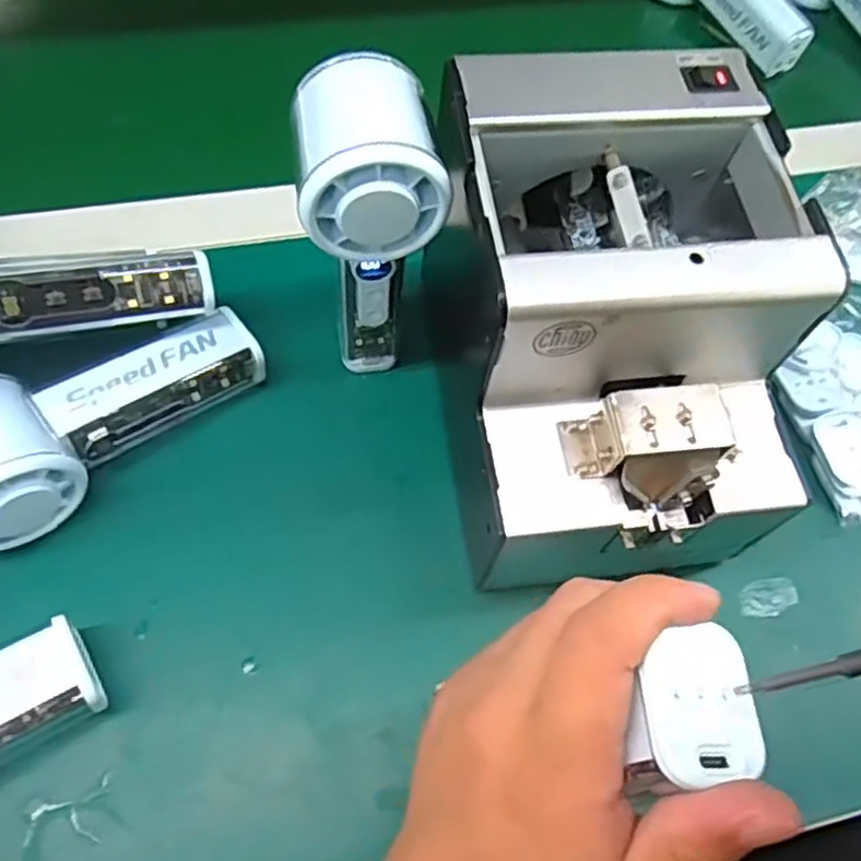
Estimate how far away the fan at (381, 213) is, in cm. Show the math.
Edges: (305, 74), (394, 366)
True size ≈ 13.8 cm
Size in pixels = √((394 - 305)² + (366 - 74)²) = 305 px
Focal length ≈ 750 px
Depth = focal length × true size / size in pixels = 750 × 13.8 / 305 = 33.9 cm
